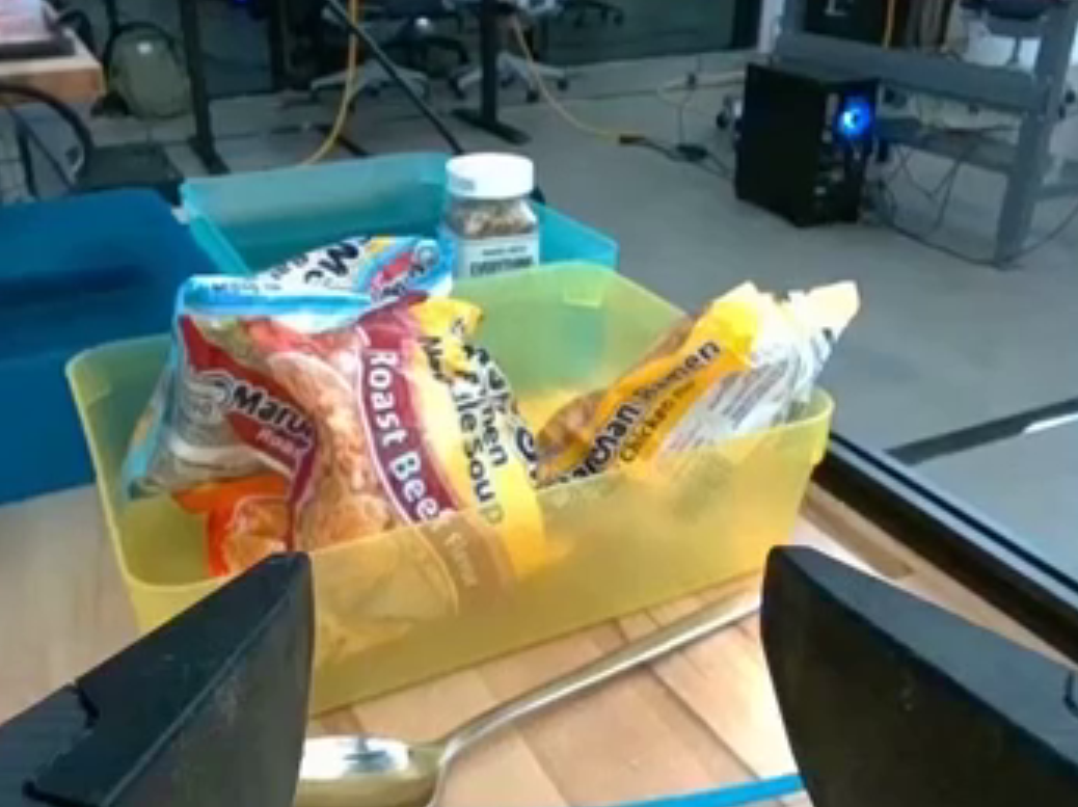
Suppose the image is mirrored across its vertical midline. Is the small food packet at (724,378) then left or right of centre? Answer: left
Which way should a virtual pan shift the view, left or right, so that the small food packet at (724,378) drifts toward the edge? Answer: left
